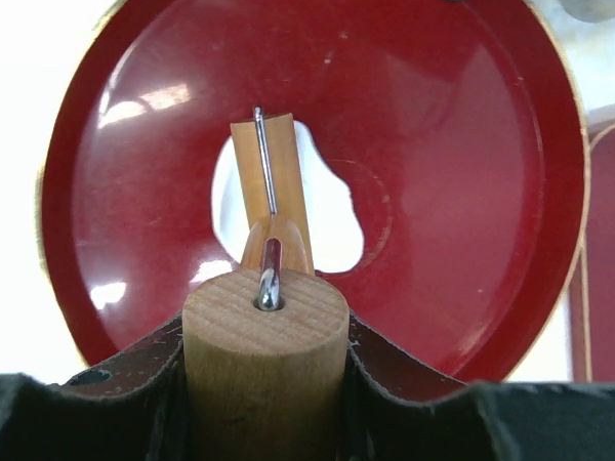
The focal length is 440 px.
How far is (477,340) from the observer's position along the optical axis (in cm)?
30.0

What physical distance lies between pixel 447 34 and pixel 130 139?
0.594 feet

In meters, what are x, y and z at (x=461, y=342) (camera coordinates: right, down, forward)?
(0.102, 0.075, 0.300)

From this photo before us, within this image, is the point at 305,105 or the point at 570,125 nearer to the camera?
the point at 305,105

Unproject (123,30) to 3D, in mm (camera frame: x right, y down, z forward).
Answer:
(-85, -93, 198)

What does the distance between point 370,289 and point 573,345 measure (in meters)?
0.170

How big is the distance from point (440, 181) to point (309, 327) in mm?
207

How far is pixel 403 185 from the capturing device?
10.39 inches

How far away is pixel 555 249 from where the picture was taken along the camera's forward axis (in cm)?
28.2

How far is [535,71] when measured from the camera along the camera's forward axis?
0.255 meters

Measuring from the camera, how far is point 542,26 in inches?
9.40

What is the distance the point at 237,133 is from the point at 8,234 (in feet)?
0.418

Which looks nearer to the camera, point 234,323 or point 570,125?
point 234,323

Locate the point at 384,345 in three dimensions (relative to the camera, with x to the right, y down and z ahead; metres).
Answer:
(0.017, 0.025, 0.097)

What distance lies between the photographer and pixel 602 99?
0.293m

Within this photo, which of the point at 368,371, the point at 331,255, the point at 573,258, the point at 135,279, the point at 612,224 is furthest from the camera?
the point at 612,224

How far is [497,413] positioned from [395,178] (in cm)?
23.5

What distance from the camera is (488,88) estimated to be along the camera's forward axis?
0.264 meters

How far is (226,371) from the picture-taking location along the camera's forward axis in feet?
0.254

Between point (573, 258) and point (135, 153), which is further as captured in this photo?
point (573, 258)

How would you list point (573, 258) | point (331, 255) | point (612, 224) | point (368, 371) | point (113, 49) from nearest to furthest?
point (368, 371) < point (113, 49) < point (331, 255) < point (573, 258) < point (612, 224)

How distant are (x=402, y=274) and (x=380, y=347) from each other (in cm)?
18.6

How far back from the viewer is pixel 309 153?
241 mm
